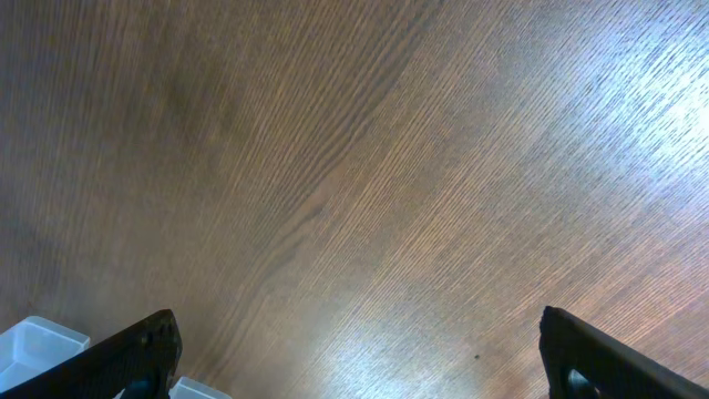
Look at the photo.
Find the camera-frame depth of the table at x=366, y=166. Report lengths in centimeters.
25.8 cm
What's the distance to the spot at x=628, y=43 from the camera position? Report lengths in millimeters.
207 mm
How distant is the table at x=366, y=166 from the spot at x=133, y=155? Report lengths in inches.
7.0 in
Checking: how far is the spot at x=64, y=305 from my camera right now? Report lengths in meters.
0.358 m
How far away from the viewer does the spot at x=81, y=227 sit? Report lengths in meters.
0.312 m
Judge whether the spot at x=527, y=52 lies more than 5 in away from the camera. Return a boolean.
true
